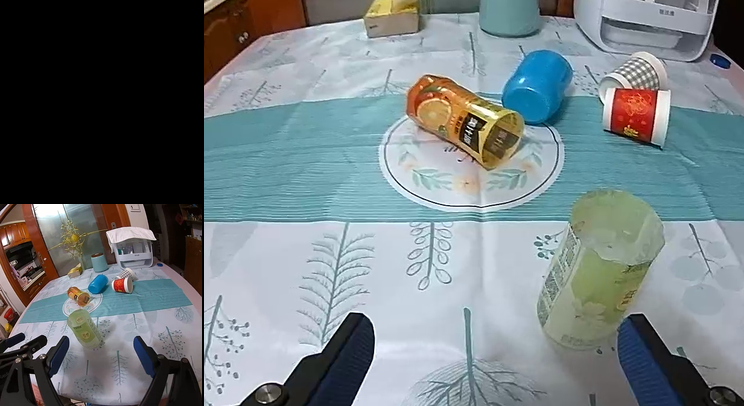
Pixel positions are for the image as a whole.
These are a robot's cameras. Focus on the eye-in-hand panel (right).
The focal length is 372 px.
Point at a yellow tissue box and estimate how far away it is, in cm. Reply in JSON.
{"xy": [392, 16], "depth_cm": 59.5}
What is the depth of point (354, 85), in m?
0.49
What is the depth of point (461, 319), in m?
0.27
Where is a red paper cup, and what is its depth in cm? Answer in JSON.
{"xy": [635, 115], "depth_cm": 38.3}
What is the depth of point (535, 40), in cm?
61.6
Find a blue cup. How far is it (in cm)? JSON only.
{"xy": [537, 94], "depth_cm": 39.3}
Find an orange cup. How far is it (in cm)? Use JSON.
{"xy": [464, 119], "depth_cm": 34.9}
